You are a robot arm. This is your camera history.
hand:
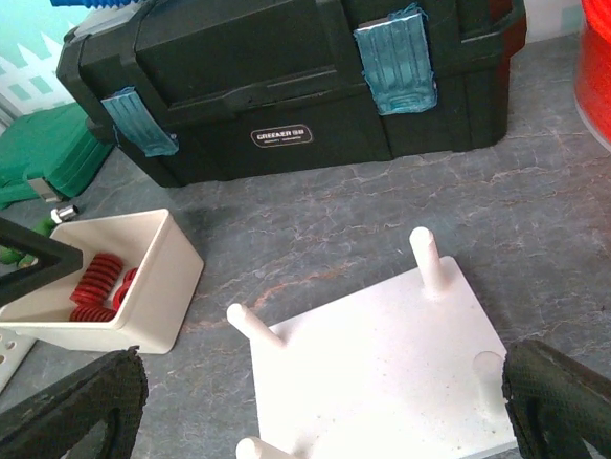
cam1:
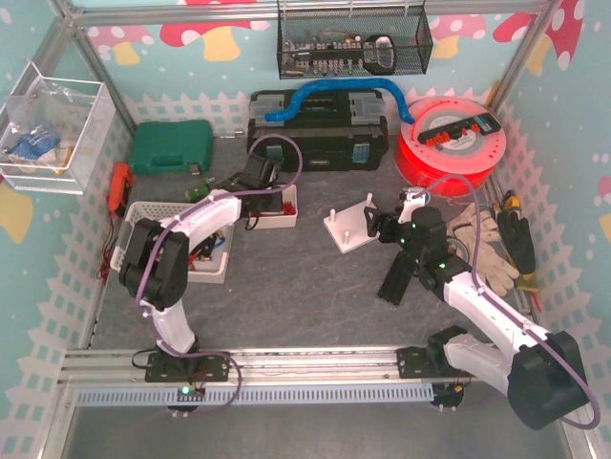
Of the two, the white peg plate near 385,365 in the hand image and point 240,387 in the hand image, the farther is point 240,387 in the hand image.
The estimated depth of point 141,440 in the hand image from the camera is 296 mm.
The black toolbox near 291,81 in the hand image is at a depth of 300 mm.
